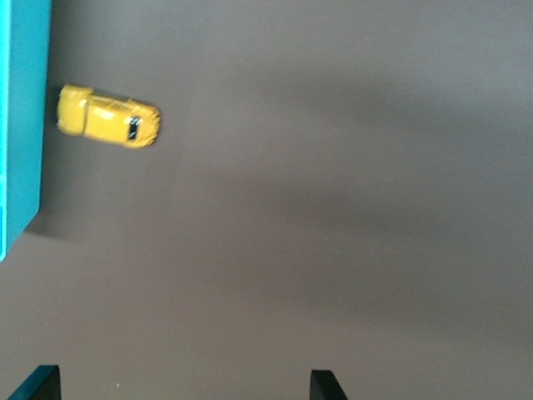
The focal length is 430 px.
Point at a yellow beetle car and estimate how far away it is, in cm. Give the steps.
Position in the image: (127, 123)
Edge pixels: (58, 106), (158, 129)
Size in the image = √((158 - 58)² + (129 - 106)²) = 103 px
Real size ≈ 10.5 cm
Depth = focal length × real size / size in the image = 430 × 10.5 / 103 = 43.8 cm
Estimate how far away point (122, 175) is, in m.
0.49
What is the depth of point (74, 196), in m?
0.50
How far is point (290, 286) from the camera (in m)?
0.54
